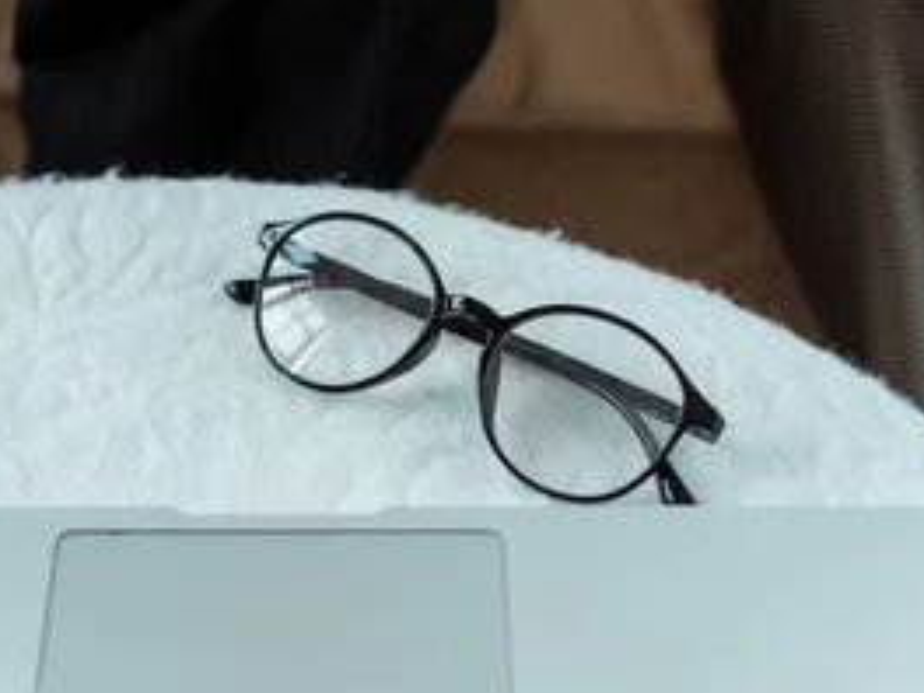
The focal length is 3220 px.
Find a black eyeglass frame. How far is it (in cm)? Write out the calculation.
Location: (491, 348)
Endpoints: (260, 250), (715, 439)
Apparent size = √((715 − 260)² + (439 − 250)²) = 493 px
Real size ≈ 13.4 cm
Distance = focal length × real size / apparent size = 3220 × 13.4 / 493 = 87.5 cm
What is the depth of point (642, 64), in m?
1.26
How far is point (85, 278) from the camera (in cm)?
91.1
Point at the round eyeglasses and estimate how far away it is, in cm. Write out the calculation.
Location: (523, 376)
Endpoints: (264, 267), (715, 439)
Apparent size = √((715 − 264)² + (439 − 267)²) = 483 px
Real size ≈ 13.2 cm
Distance = focal length × real size / apparent size = 3220 × 13.2 / 483 = 88.0 cm
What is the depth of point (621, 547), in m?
0.82
